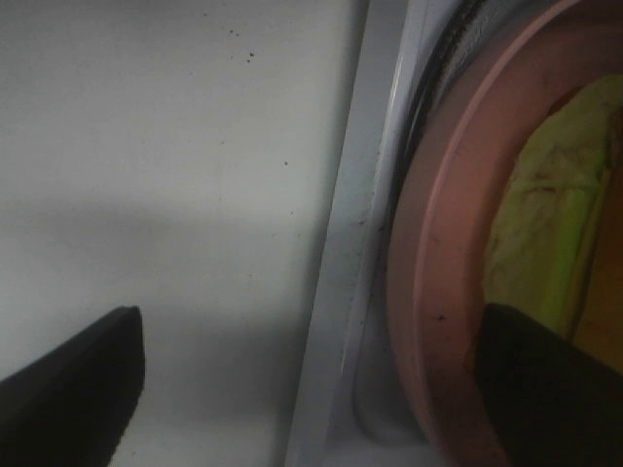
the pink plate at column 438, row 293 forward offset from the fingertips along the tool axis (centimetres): 6.3
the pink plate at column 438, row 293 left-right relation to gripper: right
